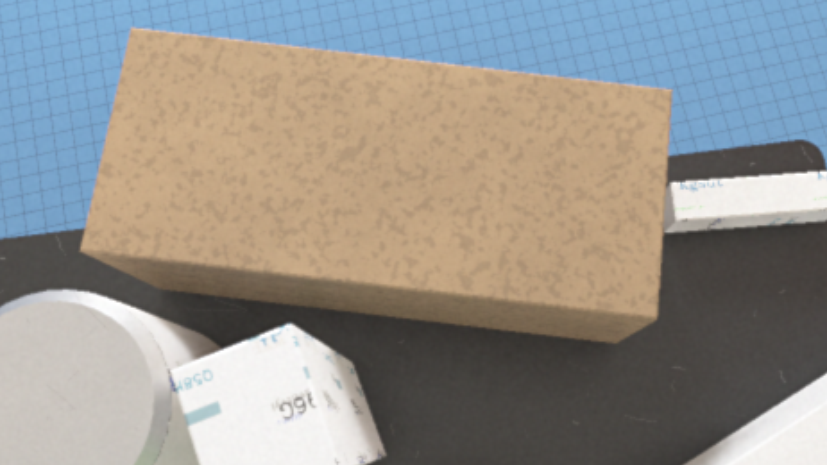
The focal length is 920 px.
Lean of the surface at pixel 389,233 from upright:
90°
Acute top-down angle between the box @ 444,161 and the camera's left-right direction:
8°
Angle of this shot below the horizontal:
77°
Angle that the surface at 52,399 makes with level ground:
0°
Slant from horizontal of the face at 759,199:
0°
